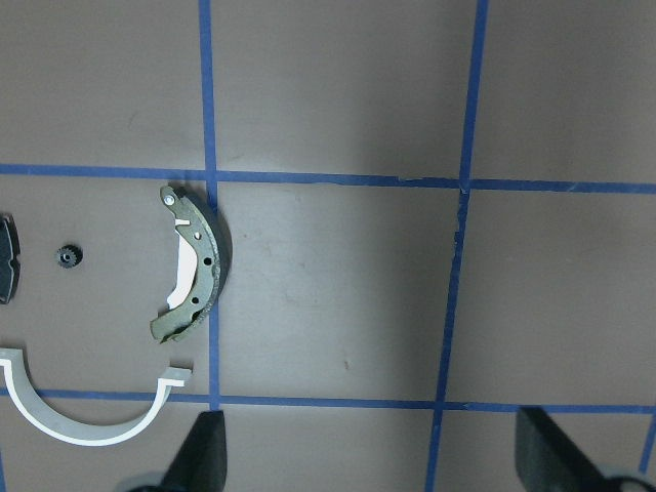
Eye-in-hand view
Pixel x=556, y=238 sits 475 millimetres from the camera.
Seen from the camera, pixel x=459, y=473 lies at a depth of 539 millimetres.
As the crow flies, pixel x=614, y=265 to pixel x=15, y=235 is 600 millimetres.
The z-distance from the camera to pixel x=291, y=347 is 500 millimetres.
